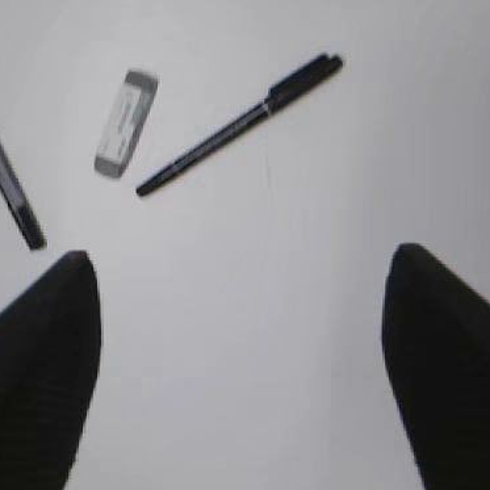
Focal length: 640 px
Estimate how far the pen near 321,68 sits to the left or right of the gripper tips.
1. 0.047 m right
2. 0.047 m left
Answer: 1. 0.047 m right
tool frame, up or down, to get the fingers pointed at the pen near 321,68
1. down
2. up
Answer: 1. down
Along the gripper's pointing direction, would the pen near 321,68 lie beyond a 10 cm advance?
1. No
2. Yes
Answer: 2. Yes
